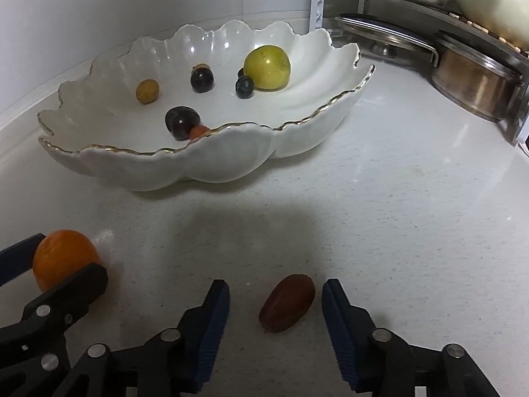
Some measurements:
Before I do anything, I need to know how wide the brown-red date is.
-> 1.9 cm.
The brown-red date length?
-> 3.3 cm.
